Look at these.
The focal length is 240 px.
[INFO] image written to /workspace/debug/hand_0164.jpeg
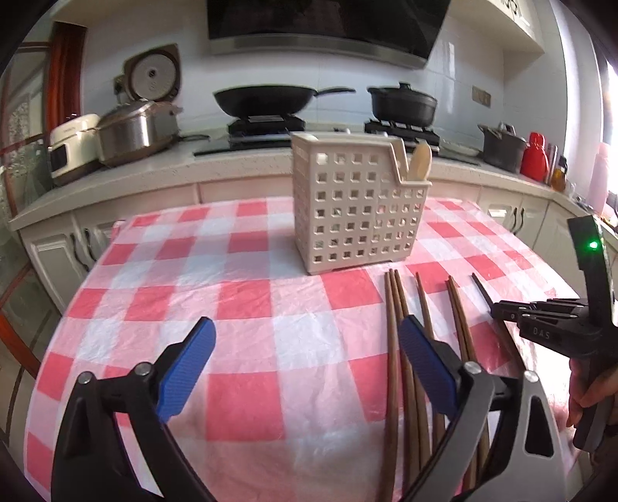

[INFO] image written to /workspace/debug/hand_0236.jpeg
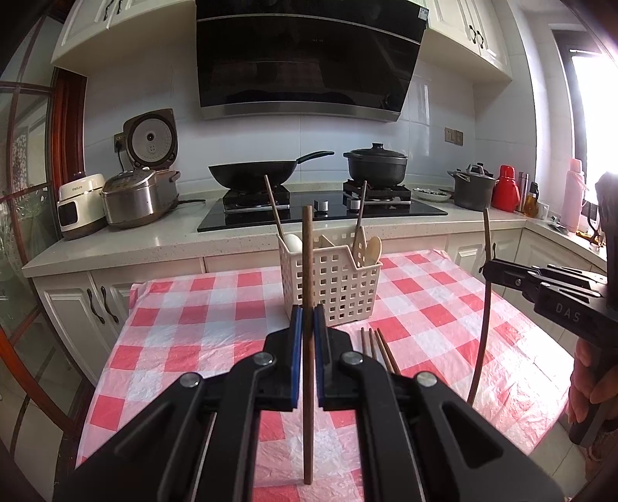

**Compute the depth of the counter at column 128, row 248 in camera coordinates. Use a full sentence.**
From where the picture was taken, the counter at column 128, row 248 is about 20 inches away.

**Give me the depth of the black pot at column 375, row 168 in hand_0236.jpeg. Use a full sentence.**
The z-distance from the camera to the black pot at column 375, row 168 in hand_0236.jpeg is 31 inches.

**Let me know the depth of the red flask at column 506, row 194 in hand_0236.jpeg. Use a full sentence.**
The red flask at column 506, row 194 in hand_0236.jpeg is at a depth of 34 inches.

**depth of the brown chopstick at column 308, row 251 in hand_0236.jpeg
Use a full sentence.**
The distance from the camera to the brown chopstick at column 308, row 251 in hand_0236.jpeg is 5 inches.

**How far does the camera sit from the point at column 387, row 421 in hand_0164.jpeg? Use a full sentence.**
From where the picture was taken, the point at column 387, row 421 in hand_0164.jpeg is about 5 inches away.

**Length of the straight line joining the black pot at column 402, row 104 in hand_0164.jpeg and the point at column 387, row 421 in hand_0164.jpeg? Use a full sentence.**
A string stretched from the black pot at column 402, row 104 in hand_0164.jpeg to the point at column 387, row 421 in hand_0164.jpeg would measure 30 inches.

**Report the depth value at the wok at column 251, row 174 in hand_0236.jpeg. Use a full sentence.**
The wok at column 251, row 174 in hand_0236.jpeg is at a depth of 27 inches.

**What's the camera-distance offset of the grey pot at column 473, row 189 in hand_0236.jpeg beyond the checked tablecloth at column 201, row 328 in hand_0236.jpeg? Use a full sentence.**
The grey pot at column 473, row 189 in hand_0236.jpeg is farther from the camera than the checked tablecloth at column 201, row 328 in hand_0236.jpeg by 17 inches.

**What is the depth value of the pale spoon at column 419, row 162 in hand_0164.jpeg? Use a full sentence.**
Measured from the camera, the pale spoon at column 419, row 162 in hand_0164.jpeg is 9 inches away.

